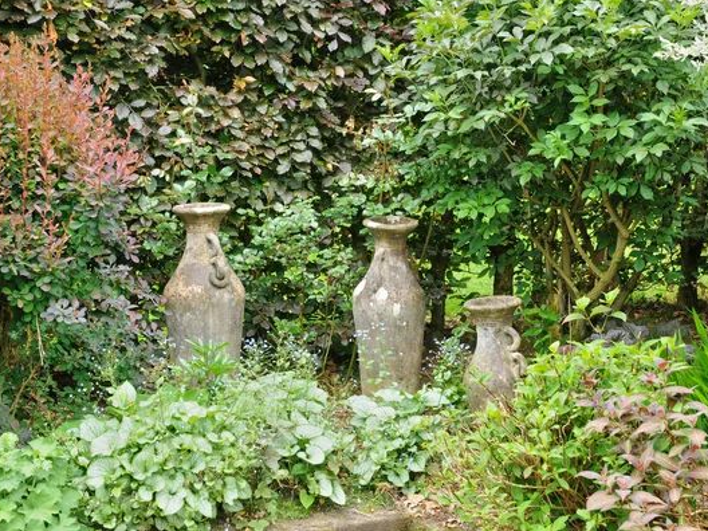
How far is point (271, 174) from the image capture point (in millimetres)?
5765

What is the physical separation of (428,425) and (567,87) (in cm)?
169

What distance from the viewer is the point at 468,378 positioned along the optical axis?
4.71 meters

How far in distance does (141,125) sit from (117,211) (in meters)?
0.91

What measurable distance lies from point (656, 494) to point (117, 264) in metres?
2.86

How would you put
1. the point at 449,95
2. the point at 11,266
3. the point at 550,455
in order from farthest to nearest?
1. the point at 449,95
2. the point at 11,266
3. the point at 550,455

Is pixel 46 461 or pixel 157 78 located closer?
pixel 46 461

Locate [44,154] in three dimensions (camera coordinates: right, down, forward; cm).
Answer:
(-126, -45, 429)

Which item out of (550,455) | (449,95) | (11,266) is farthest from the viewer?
(449,95)

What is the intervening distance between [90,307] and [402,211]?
6.66 ft

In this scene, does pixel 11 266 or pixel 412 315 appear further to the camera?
pixel 412 315

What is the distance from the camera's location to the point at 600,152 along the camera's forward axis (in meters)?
4.90

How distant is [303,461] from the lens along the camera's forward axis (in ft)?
14.0

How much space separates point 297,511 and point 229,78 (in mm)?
2646

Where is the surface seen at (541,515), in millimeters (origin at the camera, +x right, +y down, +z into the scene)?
(660, 882, 3684)

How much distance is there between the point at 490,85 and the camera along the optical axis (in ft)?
16.3

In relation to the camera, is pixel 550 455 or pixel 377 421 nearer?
pixel 550 455

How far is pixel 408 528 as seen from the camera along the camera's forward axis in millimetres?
4200

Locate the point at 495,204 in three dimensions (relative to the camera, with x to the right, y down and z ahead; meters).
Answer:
(0.70, -0.30, 5.17)

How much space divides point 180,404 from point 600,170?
2.39m

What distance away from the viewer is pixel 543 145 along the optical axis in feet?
16.1

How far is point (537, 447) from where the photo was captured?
3.61 m

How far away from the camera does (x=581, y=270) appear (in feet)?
19.4
